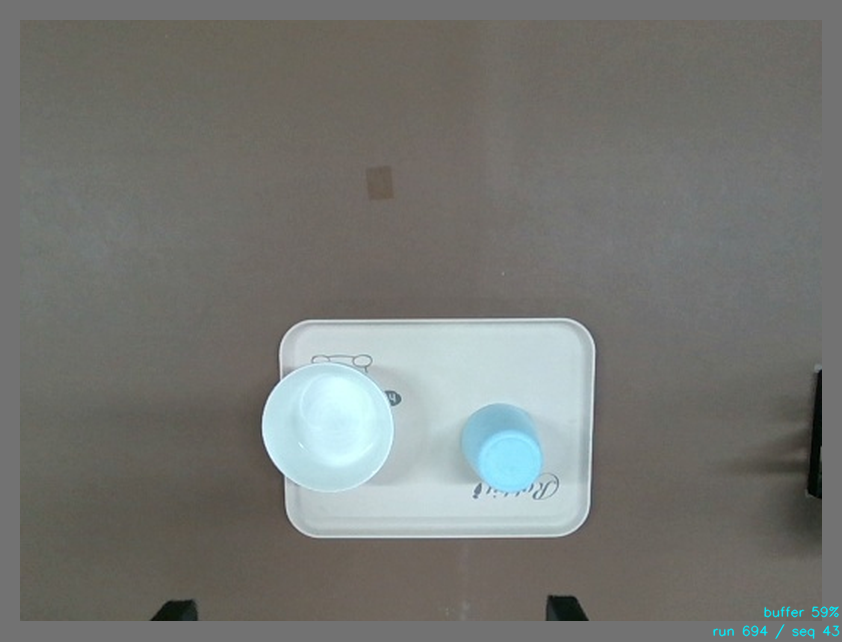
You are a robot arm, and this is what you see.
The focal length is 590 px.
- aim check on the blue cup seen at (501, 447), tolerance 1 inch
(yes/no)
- No
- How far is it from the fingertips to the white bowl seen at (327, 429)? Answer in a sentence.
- The distance from the fingertips to the white bowl seen at (327, 429) is 16.3 inches.
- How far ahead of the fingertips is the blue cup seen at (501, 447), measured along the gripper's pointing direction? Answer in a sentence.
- To be level with the blue cup seen at (501, 447), the gripper must still advance 13.2 inches.
